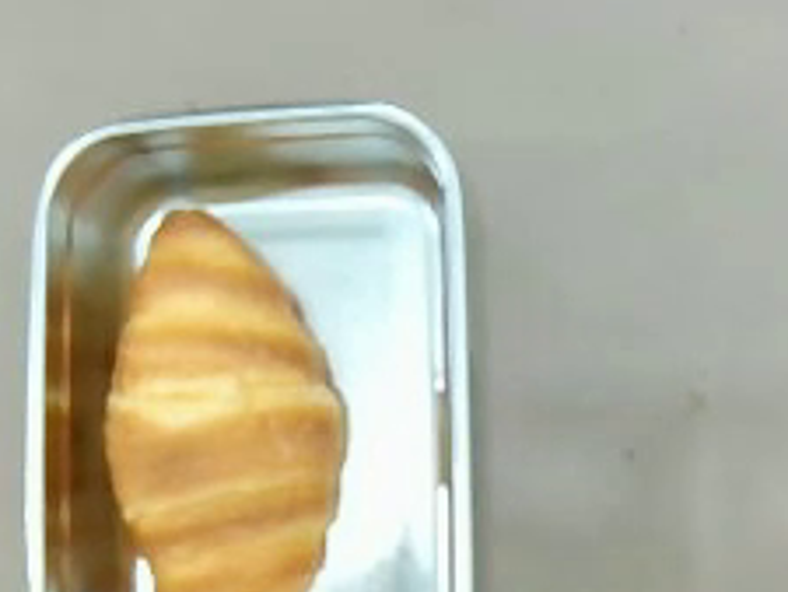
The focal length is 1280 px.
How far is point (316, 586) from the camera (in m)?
0.393
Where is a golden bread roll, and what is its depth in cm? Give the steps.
Pixel: (222, 418)
Endpoints: (107, 437), (340, 462)
Size in the image = sqrt((340 - 107)^2 + (462 - 437)^2) = 234 px
True size: about 6.8 cm
Depth = focal length * true size / size in the image = 1280 * 6.8 / 234 = 37.2 cm
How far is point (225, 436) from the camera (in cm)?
35.7
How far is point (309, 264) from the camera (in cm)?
40.4
